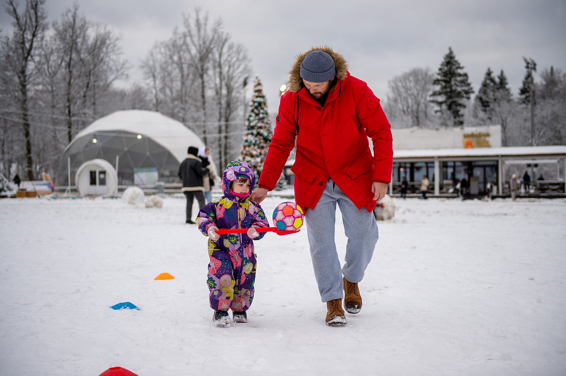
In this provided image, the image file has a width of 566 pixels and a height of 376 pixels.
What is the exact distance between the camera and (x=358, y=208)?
9.73 ft

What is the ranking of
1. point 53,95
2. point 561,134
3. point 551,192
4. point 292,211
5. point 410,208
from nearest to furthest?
1. point 292,211
2. point 410,208
3. point 551,192
4. point 53,95
5. point 561,134

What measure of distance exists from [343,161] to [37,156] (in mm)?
49873

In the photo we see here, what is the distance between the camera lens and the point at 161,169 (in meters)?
29.4

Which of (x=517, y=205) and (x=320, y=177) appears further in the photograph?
(x=517, y=205)

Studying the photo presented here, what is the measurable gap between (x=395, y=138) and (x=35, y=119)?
1198 inches

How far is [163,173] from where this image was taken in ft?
96.4

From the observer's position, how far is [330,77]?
112 inches

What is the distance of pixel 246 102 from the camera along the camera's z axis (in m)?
41.1

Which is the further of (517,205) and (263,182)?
(517,205)

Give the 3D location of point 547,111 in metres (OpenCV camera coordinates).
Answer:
(26.75, -7.70, 43.38)

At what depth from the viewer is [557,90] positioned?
46.8 meters

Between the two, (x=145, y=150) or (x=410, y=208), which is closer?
(x=410, y=208)

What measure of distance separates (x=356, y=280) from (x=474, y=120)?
56.8 m

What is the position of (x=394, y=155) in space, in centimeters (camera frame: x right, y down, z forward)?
(750, -218, 2877)

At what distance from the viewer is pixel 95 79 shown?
3778 centimetres

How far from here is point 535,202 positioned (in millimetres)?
21000

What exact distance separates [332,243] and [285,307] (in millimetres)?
707

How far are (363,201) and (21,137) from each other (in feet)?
144

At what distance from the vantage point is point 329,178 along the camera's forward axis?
120 inches

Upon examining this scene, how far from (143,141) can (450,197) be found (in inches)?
823

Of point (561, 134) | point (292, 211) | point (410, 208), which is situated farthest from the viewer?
point (561, 134)

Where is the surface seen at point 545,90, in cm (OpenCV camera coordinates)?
(2950, -1097, 4828)
